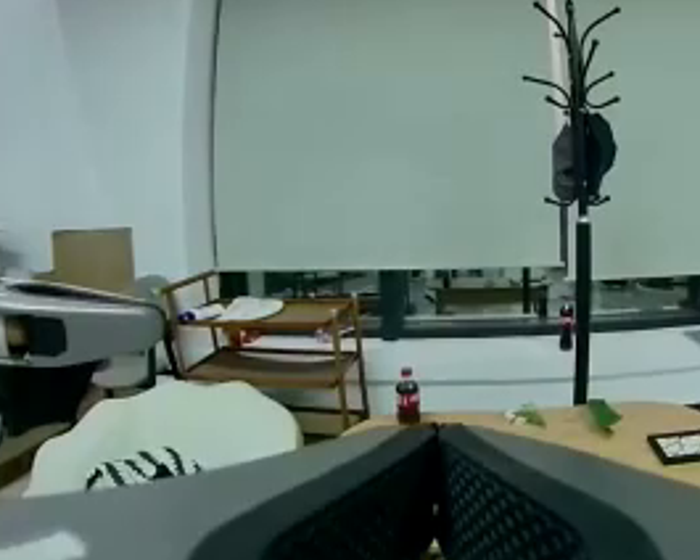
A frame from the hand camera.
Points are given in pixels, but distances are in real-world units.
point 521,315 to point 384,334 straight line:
0.67 m
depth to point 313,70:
1.72 m
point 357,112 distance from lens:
1.69 m
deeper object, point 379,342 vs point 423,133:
point 379,342
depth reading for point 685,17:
1.15 m
